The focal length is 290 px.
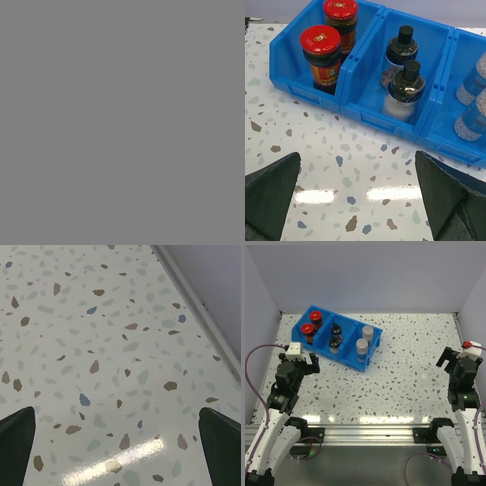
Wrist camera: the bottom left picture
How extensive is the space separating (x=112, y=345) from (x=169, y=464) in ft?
0.627

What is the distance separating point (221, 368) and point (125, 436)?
0.172 metres

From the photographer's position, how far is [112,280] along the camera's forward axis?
49.6 centimetres

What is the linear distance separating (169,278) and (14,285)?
268 mm

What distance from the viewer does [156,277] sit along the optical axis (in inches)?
19.49

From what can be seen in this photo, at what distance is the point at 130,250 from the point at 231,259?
19.6cm

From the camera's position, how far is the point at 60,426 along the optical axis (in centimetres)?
38.3

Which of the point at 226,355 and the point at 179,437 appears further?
the point at 226,355

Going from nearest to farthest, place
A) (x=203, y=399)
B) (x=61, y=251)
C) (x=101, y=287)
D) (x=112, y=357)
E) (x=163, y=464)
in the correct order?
(x=163, y=464)
(x=203, y=399)
(x=112, y=357)
(x=101, y=287)
(x=61, y=251)

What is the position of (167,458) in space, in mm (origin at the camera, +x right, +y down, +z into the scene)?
(61, 119, 358)

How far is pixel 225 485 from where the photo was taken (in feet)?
0.358

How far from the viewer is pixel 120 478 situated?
34.9 cm

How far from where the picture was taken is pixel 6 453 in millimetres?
112

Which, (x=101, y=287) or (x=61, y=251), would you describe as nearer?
(x=101, y=287)

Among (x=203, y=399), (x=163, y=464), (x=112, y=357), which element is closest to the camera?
(x=163, y=464)

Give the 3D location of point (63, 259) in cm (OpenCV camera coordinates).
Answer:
(-10.4, -19.3, 52.3)

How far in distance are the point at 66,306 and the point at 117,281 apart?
0.099 meters

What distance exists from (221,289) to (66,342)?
0.253 m

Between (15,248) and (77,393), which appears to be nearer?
(77,393)

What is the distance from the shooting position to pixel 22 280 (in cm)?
50.5

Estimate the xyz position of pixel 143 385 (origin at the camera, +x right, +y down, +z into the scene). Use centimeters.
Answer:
(3.3, 2.9, 40.5)

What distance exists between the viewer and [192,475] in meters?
0.347

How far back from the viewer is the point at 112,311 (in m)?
0.466
